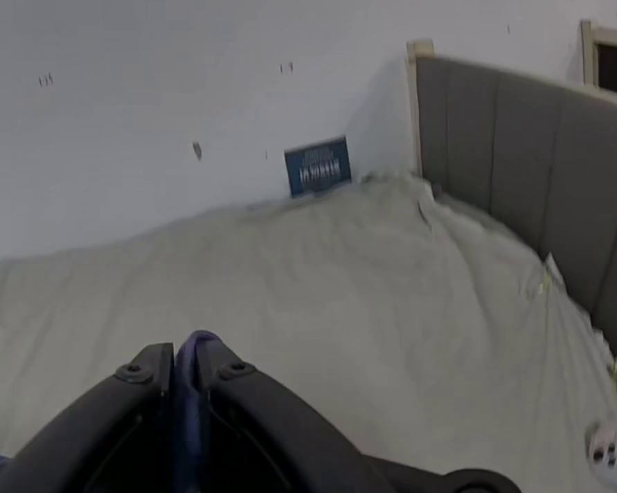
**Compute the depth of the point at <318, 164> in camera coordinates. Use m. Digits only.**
1.087

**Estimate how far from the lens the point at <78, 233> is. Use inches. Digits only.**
39.2

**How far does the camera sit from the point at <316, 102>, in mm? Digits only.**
1002

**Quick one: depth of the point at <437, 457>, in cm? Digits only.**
42.6

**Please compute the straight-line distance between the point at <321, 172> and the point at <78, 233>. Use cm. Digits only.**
72.4

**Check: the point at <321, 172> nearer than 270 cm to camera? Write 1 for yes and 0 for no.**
1

